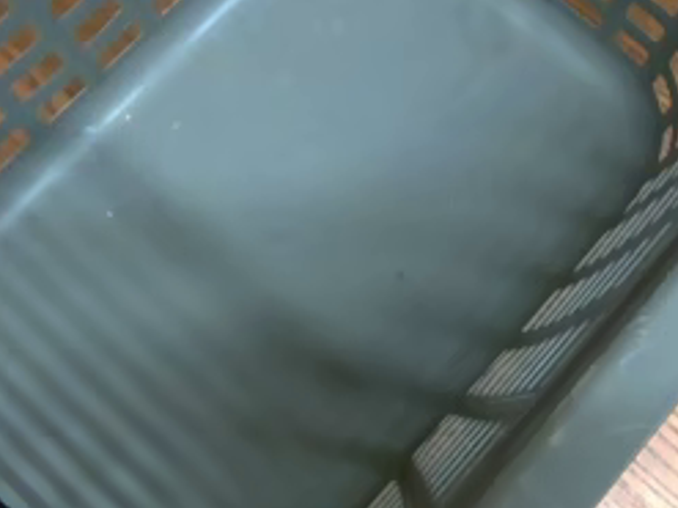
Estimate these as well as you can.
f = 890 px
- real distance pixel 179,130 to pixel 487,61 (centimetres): 15.9
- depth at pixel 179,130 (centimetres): 46.0
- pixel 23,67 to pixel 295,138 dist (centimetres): 12.7
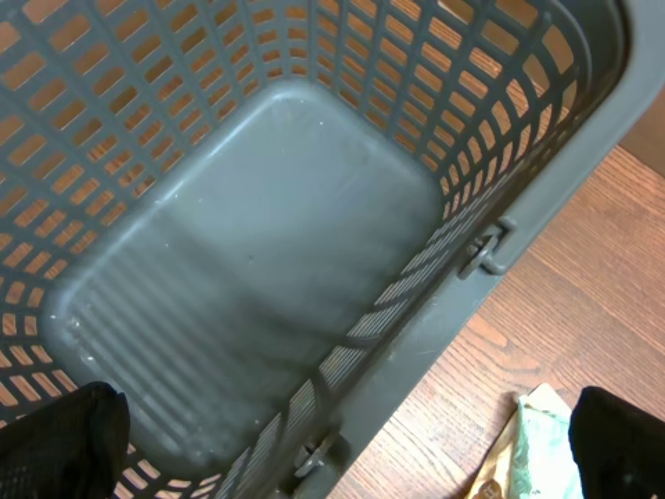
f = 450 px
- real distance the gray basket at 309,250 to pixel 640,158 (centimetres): 38.3
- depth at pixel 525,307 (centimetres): 44.7
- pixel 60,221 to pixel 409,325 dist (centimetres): 33.1
